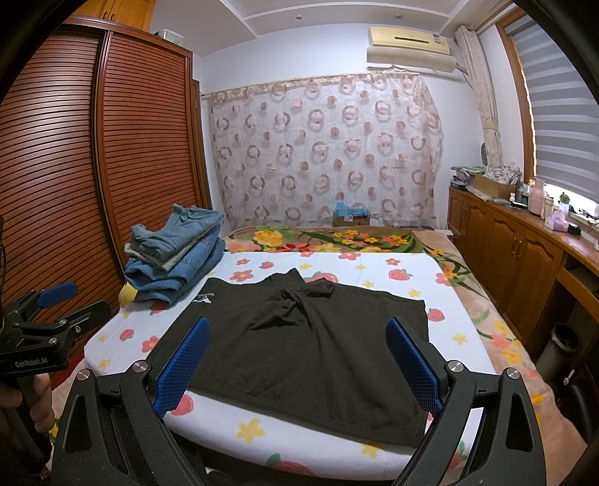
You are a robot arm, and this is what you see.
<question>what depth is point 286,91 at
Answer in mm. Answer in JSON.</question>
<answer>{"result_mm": 1726}</answer>
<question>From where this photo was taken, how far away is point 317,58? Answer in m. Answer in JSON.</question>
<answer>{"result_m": 1.535}</answer>
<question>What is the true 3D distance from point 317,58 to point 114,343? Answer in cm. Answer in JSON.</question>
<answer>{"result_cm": 237.6}</answer>
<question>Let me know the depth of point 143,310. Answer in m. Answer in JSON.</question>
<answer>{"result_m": 0.367}</answer>
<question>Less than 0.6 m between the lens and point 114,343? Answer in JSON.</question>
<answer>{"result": true}</answer>
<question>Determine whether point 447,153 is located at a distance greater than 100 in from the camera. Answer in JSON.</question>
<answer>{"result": false}</answer>
